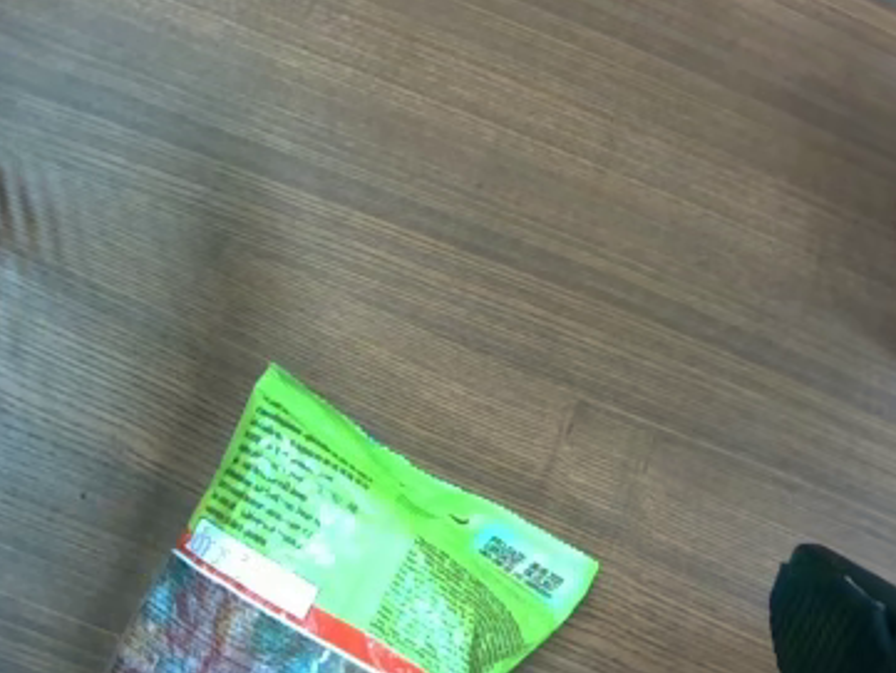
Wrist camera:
How far is the snack bag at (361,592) displaced sideways from the gripper fingers? A rough figure will do.

4 mm left

Give the along-axis distance from the fingertip plane to the snack bag.
Options: 215 mm | 130 mm

130 mm

